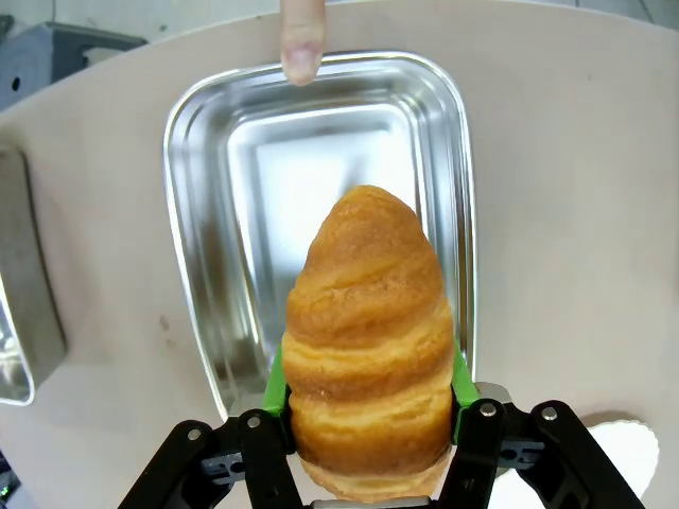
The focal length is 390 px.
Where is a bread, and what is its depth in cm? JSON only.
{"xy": [368, 347], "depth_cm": 10.1}
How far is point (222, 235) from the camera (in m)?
0.198
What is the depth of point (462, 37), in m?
0.182
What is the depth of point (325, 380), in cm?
10.3
